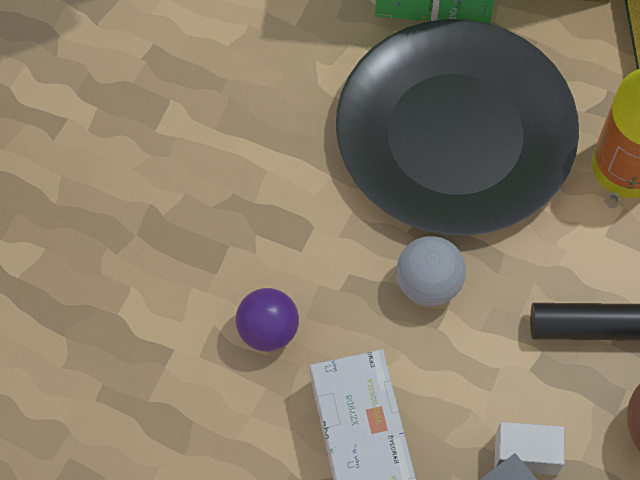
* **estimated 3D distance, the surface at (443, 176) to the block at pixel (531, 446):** 21.0 cm
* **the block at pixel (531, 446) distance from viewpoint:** 85.3 cm
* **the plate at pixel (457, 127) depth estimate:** 97.1 cm
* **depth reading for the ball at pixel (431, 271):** 88.4 cm
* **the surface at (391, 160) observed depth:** 96.0 cm
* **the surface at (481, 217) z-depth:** 93.2 cm
